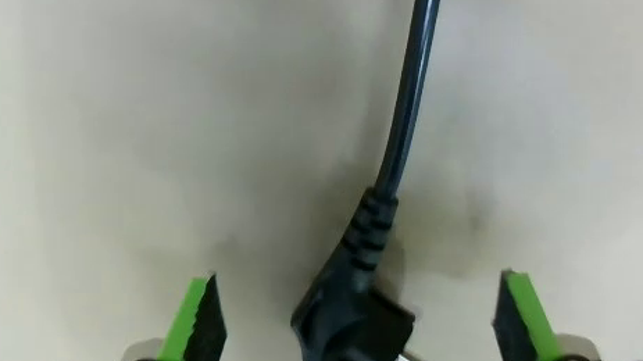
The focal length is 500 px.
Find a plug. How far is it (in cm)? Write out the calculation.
Pixel: (353, 332)
Edge pixels: (292, 320), (390, 301)
Size in the image = √((390 − 292)² + (320 − 301)²) = 100 px
True size ≈ 3.1 cm
Distance = focal length × true size / size in the image = 500 × 3.1 / 100 = 15.5 cm
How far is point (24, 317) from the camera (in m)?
0.173
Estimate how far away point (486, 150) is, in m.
0.157
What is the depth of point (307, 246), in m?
0.165
